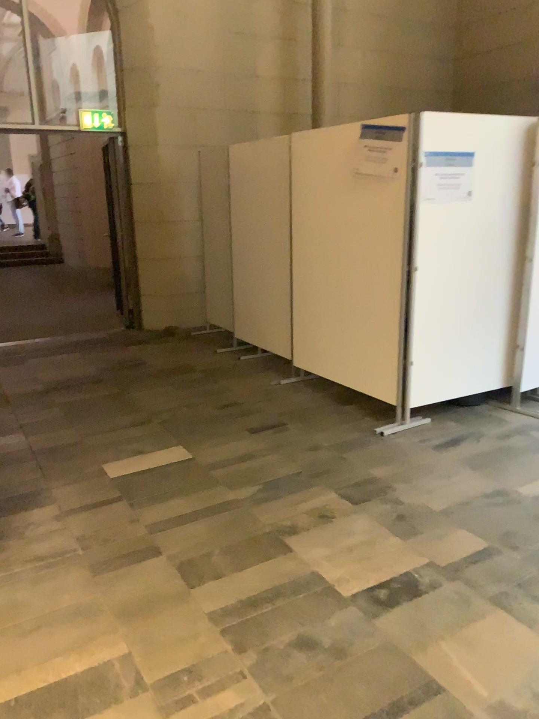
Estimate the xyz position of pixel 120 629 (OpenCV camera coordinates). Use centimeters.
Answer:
(-53, 100, 215)

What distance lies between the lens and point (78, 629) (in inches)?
84.7

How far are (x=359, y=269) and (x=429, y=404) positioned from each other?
40.8 inches

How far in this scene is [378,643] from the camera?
6.74 feet

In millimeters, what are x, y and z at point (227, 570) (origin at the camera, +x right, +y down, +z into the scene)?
(-169, 904, 2473)

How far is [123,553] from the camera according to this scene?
2.59 meters

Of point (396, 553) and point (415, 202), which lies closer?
point (396, 553)

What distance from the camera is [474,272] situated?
12.8 feet

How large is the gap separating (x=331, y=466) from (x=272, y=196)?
2498 mm

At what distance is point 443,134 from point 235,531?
8.35 ft

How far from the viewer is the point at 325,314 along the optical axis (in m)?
4.45

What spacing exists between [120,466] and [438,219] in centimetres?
240

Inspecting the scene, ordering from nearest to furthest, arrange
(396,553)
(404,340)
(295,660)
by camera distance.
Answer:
(295,660) < (396,553) < (404,340)

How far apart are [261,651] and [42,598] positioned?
35.7 inches

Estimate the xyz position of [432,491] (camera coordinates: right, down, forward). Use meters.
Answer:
(0.84, 0.72, 3.07)

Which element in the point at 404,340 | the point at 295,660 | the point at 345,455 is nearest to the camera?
the point at 295,660

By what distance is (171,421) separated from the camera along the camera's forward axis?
13.3 ft

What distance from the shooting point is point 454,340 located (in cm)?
396

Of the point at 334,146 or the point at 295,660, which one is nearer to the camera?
the point at 295,660

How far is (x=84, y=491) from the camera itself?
3135mm

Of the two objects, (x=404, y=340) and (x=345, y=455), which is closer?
(x=345, y=455)

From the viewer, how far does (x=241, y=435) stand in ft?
12.5

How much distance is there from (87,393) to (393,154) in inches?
112
